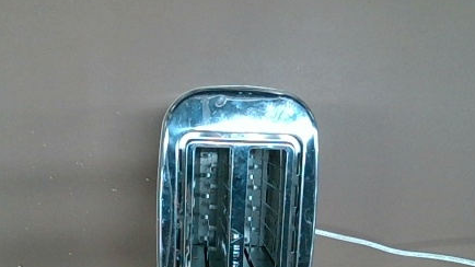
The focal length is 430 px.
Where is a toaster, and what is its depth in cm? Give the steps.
Pixel: (236, 225)
Opposite edges: (157, 210), (316, 215)
Apparent span = sqrt((316 - 157)^2 + (215 - 210)^2) = 159 px
True span: about 15.6 cm
Depth = focal length * true span / apparent span = 430 * 15.6 / 159 = 42.2 cm
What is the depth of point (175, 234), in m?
0.411
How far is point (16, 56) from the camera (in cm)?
55.1
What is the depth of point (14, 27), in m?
0.546
